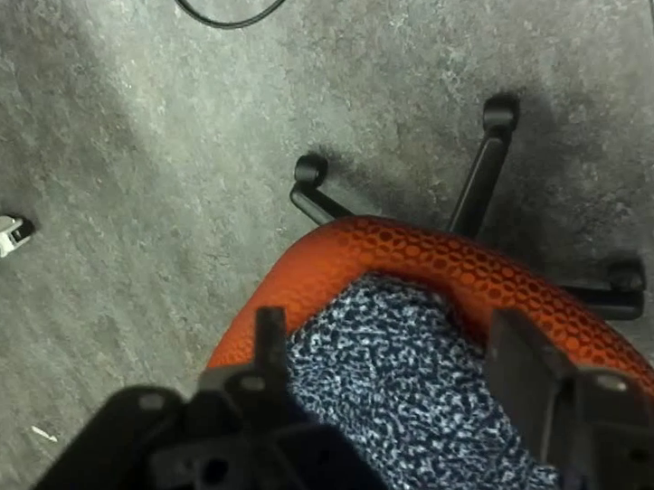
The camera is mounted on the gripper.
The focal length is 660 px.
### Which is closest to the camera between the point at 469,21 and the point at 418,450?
the point at 418,450

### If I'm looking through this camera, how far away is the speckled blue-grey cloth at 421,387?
0.62 m

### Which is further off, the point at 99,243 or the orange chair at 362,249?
the point at 99,243

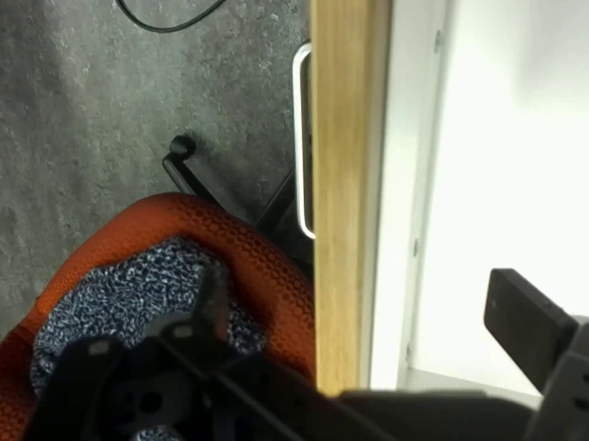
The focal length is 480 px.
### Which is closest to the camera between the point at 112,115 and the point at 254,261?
the point at 254,261

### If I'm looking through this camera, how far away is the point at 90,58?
1.19 m

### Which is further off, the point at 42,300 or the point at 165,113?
the point at 165,113

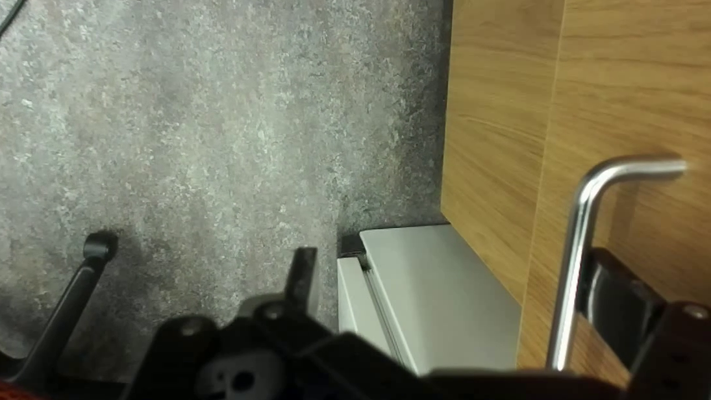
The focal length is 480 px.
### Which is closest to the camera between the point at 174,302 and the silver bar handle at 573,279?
the silver bar handle at 573,279

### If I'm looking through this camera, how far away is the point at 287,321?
0.11 m

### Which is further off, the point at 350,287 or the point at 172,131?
the point at 172,131

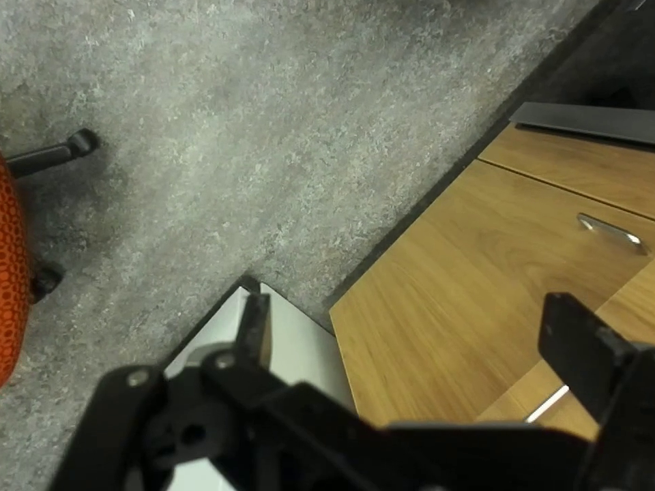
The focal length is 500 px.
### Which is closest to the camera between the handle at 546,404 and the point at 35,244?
the handle at 546,404

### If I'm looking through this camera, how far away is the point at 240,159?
1.14 m

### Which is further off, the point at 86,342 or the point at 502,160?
the point at 86,342

